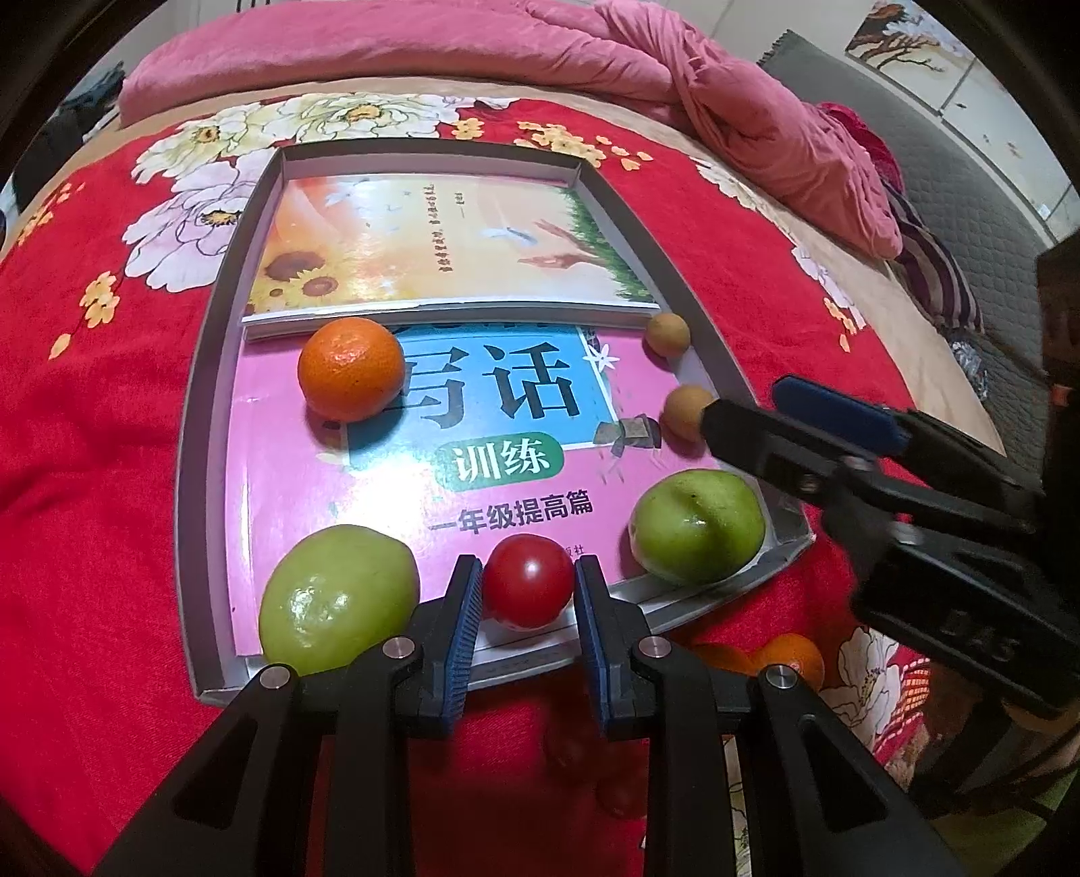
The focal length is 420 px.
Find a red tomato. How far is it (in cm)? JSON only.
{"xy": [528, 579], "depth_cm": 11.0}
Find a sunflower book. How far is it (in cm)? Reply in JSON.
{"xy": [433, 250], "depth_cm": 18.7}
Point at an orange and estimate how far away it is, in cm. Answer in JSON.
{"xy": [352, 368], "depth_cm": 12.5}
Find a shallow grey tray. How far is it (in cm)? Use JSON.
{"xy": [203, 432], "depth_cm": 10.8}
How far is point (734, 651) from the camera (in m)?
0.13
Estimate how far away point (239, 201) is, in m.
0.18
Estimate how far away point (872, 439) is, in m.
0.12
